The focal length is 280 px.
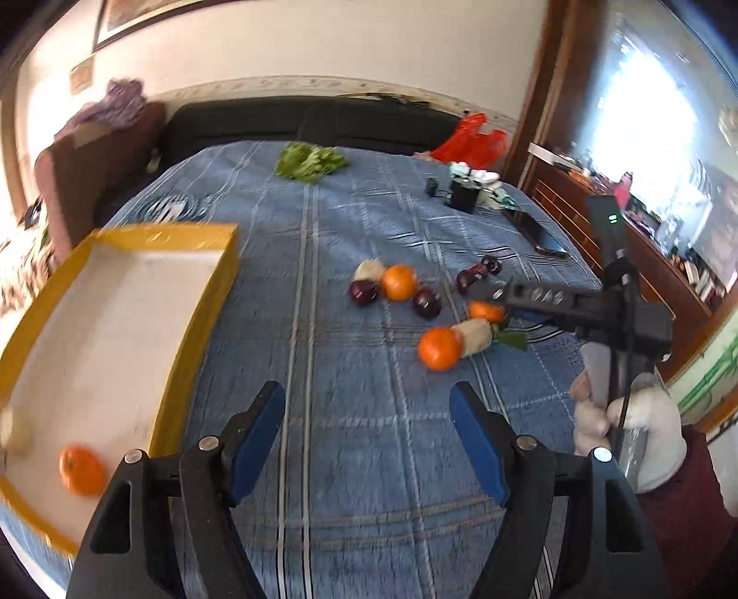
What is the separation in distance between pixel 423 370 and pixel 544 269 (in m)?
0.29

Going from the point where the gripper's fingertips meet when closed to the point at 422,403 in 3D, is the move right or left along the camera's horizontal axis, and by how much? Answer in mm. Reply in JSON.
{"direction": "right", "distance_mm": 40}

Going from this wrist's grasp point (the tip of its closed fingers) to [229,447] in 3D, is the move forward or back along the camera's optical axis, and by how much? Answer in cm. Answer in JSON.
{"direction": "back", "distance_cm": 5.8}

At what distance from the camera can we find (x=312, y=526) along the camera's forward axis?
4.97 inches

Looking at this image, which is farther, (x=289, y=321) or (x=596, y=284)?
(x=596, y=284)

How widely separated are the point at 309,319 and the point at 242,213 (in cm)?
21.4

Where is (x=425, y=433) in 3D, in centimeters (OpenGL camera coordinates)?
(4.0, -8.6, -18.2)

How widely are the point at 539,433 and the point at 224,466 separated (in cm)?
22.6

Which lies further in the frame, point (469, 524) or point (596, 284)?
point (596, 284)

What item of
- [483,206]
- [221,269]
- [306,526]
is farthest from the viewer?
[483,206]

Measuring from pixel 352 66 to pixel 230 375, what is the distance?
1.75 meters

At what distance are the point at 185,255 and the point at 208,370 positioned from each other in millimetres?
156

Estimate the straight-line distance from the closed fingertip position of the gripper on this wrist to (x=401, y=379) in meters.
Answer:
0.09

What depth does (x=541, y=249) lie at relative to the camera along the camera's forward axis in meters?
0.40

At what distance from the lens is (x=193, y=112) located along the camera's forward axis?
3.511 feet

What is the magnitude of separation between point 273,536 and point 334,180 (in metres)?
0.51

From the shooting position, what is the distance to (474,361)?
0.774 ft

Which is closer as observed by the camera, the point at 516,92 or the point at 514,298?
the point at 514,298

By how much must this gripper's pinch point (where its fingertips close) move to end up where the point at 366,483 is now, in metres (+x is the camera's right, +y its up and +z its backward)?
(-0.001, -0.072, -0.021)

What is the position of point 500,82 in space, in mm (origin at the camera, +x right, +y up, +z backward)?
(849, 1459, -1229)

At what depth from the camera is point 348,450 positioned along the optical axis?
16.7 centimetres

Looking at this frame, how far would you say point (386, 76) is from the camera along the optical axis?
123.6cm

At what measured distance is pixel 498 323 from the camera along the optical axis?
0.800 feet

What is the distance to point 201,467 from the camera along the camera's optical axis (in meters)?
0.06

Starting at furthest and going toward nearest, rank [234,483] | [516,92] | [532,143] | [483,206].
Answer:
[516,92], [532,143], [483,206], [234,483]

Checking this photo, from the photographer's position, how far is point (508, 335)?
0.751 ft

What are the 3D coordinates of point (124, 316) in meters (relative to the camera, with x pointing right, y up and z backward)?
(-0.234, -0.007, -0.198)
